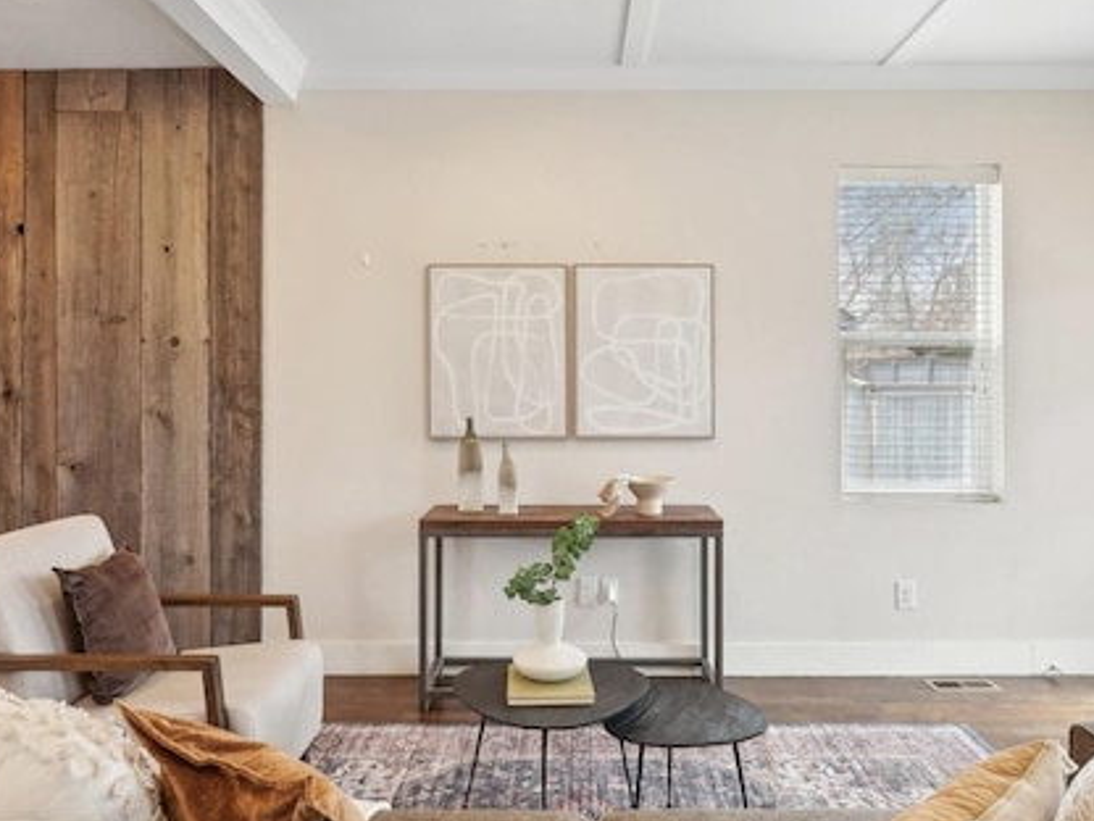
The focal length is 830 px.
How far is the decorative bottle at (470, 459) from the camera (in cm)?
337.5
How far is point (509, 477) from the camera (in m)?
3.348
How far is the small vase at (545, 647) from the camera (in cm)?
227.1
